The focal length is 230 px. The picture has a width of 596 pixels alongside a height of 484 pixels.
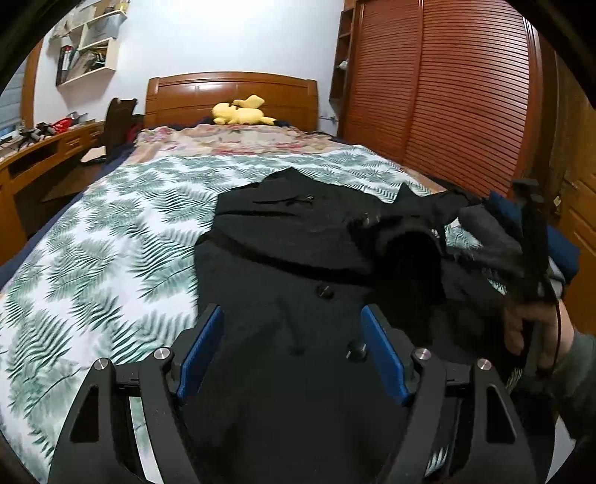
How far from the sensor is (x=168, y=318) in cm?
22.9

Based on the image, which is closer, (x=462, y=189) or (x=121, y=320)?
(x=121, y=320)

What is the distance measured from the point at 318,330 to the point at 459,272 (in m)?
0.280

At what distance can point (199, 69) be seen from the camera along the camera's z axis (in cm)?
131.5

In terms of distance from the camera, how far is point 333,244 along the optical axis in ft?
1.276

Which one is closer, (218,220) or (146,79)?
(218,220)

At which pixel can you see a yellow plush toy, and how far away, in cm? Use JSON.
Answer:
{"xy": [242, 111], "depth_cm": 142.0}

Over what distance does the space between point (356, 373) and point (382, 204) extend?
0.473m

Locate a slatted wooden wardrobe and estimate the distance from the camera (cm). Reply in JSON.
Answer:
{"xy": [447, 93], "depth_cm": 70.7}

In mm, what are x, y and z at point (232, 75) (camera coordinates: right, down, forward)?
(-480, -1401, 1405)

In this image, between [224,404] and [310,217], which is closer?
[224,404]

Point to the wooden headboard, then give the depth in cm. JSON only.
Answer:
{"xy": [231, 93], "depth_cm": 145.8}

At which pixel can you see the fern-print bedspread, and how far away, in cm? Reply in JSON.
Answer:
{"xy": [111, 231], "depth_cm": 35.6}

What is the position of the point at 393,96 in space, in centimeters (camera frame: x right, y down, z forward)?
(59.9, -91.5, 104.8)

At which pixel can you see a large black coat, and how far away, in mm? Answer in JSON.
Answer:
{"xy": [283, 238], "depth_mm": 384}

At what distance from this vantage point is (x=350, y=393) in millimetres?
166

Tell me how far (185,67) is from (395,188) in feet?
5.992

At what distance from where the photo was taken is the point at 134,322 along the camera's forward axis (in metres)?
0.213

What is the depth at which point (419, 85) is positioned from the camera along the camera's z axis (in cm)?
83.9

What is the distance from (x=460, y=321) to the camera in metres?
0.240

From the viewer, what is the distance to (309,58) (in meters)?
1.519

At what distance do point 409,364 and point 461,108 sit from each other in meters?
1.147
